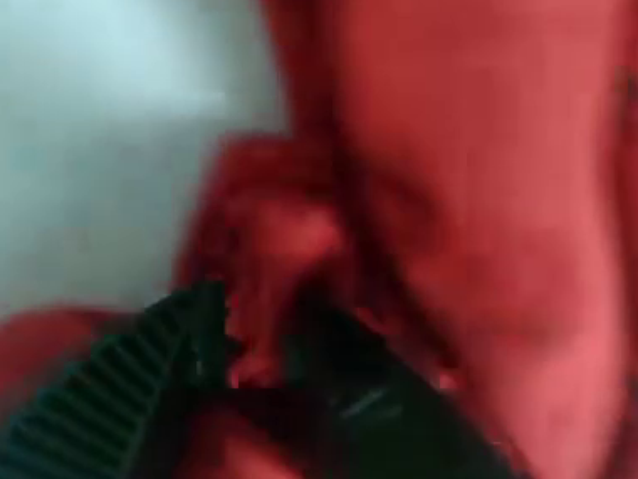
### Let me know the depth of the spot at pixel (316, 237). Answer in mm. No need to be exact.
About 119 mm.

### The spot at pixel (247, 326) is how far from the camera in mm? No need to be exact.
About 123 mm.

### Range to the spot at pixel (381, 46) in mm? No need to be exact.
About 108 mm.

